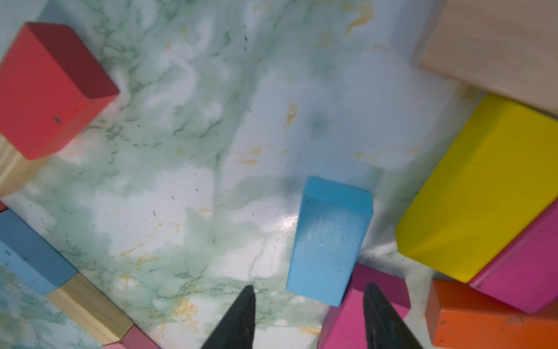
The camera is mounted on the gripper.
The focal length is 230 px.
The distance between the lens and the point at (363,136) is 8.5 cm.
Looking through the camera, the point at (479,317) is about 8.7 cm away.
The point at (364,269) is at a depth of 10.7 cm.
The Euclidean distance from the point at (148,137) to the point at (364,269) measures 12.1 cm.
